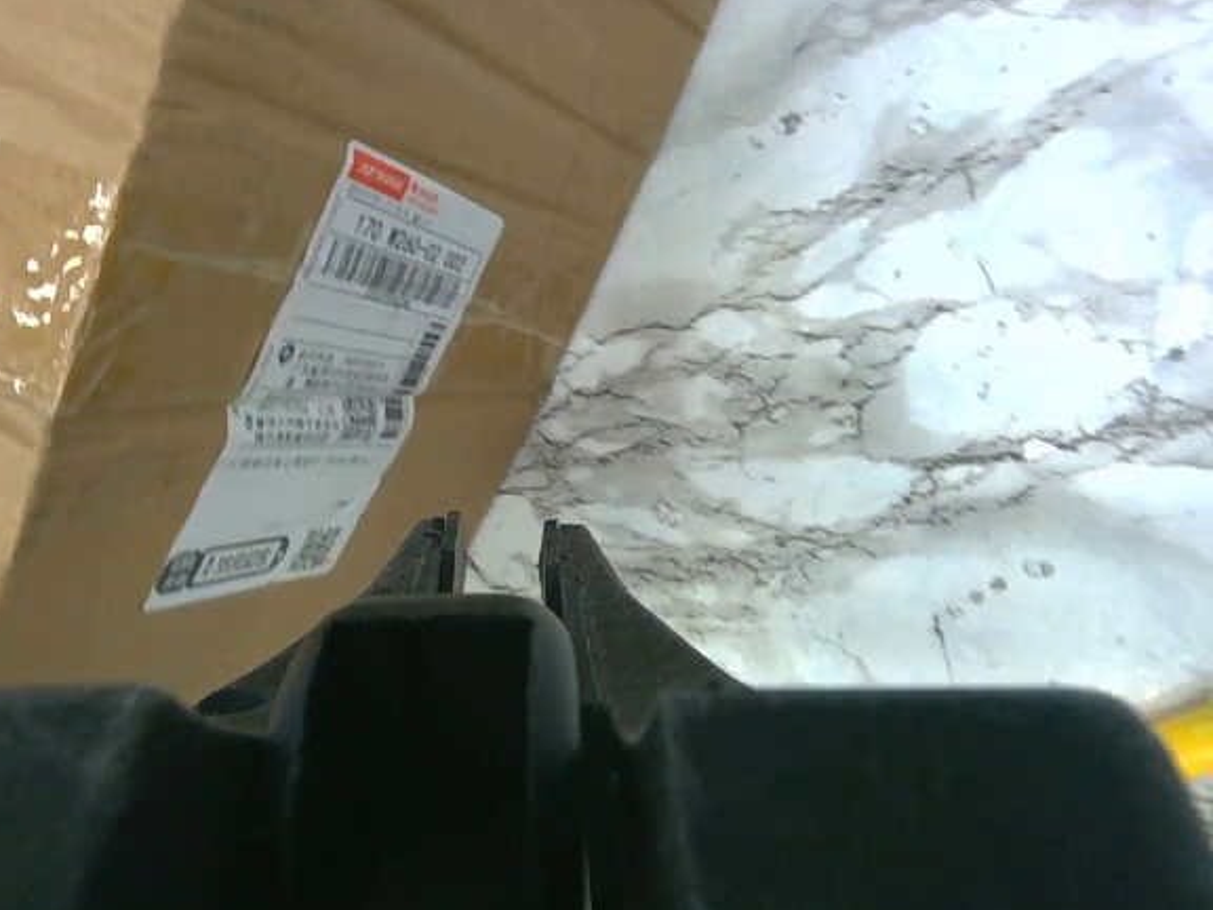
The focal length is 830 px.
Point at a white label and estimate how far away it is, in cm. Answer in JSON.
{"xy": [401, 249], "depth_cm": 21.0}
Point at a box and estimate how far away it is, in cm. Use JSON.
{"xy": [121, 114], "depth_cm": 13.7}
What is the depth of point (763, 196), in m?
0.289
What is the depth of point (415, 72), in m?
0.183
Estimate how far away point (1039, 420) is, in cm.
25.6
